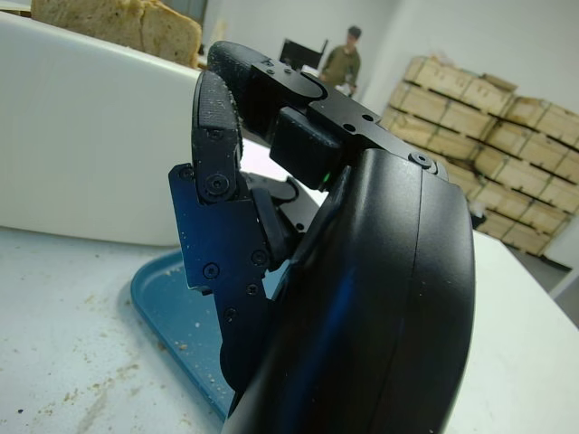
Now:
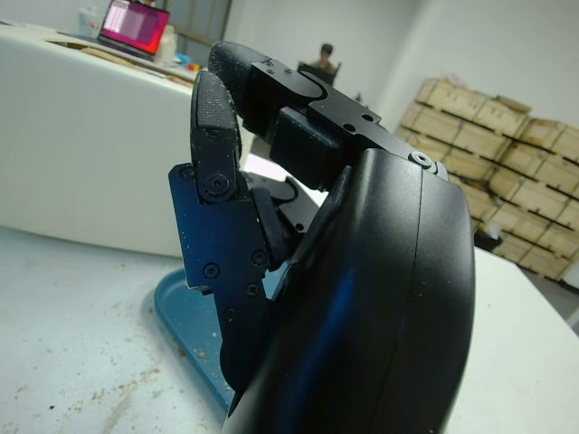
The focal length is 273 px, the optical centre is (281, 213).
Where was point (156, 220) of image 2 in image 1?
[131, 206]
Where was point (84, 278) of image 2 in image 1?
[53, 270]
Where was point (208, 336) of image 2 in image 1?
[191, 327]
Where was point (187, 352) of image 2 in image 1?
[168, 345]
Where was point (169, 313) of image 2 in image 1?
[148, 305]
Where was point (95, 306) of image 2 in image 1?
[66, 300]
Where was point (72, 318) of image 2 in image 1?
[41, 315]
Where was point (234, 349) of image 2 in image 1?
on the gripper
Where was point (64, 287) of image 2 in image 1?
[31, 281]
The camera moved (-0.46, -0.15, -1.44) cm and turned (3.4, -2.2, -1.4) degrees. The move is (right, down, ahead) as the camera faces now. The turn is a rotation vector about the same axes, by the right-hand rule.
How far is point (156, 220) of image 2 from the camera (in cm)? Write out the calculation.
In image 1: (131, 206)
Lens distortion: small
Corrected for the turn = (131, 206) rotated by (-3.4, 2.2, 1.4) degrees = (144, 219)
Disparity in x = 144 - 156 = -12 px
Pixels from centre = 144 - 281 = -137 px
Depth = (focal length · move right - pixels from centre · move ahead) / disparity = (273 · (-0.46) - (-137) · (-1.44)) / (-12) = (-125.58 - 197.28) / (-12) = -322.86 / (-12) = 26.9 cm
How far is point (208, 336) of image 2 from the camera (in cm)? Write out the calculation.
In image 1: (191, 327)
Lens distortion: small
Corrected for the turn = (191, 327) rotated by (-3.4, 2.2, 1.4) degrees = (197, 343)
Disparity in x = 197 - 208 = -11 px
Pixels from centre = 197 - 281 = -84 px
Depth = (focal length · move right - pixels from centre · move ahead) / disparity = (273 · (-0.46) - (-84) · (-1.44)) / (-11) = (-125.58 - 120.96) / (-11) = -246.54 / (-11) = 22.4 cm
